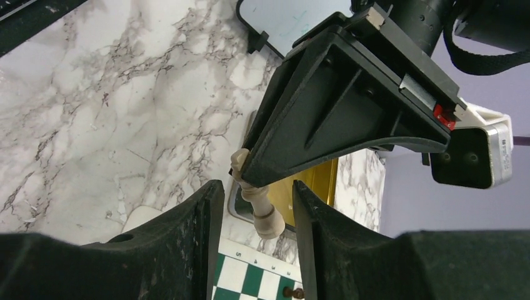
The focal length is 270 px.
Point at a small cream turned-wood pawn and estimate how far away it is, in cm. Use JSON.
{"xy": [269, 223], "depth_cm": 15.3}
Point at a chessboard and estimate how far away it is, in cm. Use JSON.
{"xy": [254, 276], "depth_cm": 37.0}
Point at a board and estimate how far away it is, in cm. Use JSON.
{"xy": [284, 18], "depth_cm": 42.8}
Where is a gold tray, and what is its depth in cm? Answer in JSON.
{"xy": [319, 176], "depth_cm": 49.5}
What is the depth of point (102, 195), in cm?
26.0
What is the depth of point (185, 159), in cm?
33.0
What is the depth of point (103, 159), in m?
0.266
